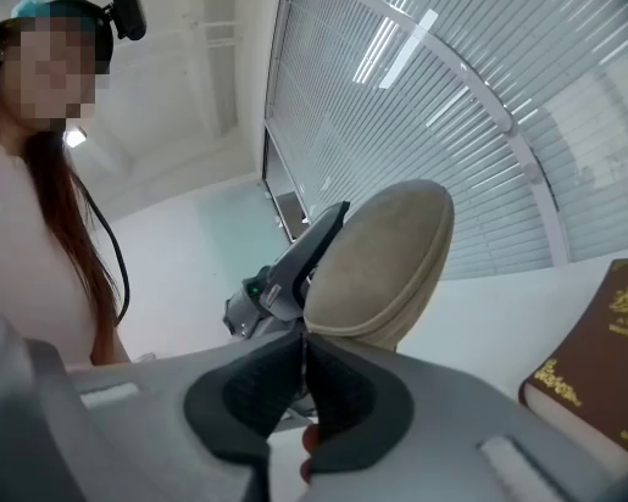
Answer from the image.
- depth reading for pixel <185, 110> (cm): 172
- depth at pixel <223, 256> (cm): 194
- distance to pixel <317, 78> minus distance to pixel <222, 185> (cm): -147
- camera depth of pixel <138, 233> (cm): 172
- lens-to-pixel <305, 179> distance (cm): 112
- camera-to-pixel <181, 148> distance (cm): 218
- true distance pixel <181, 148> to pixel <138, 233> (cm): 147
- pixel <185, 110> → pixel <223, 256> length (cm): 206
